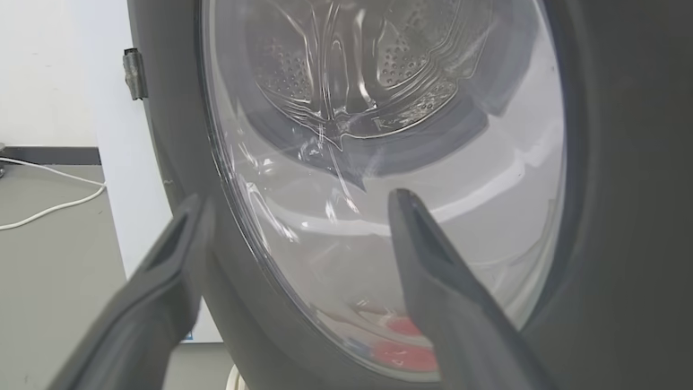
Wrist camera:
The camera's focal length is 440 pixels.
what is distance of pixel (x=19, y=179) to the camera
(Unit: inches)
About 40 inches from the camera.
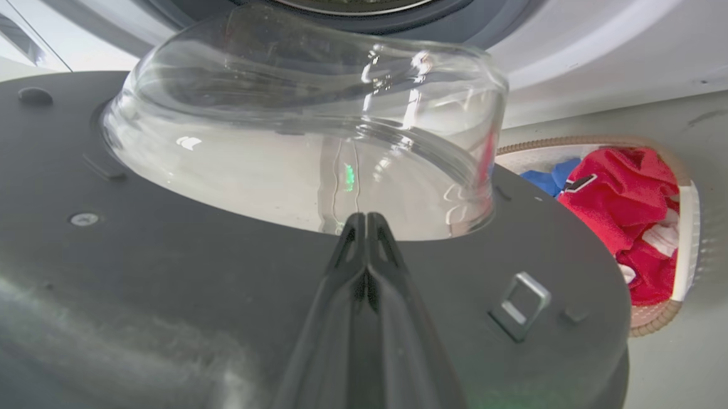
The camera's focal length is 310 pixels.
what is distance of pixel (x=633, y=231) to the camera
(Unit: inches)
About 15 inches from the camera.
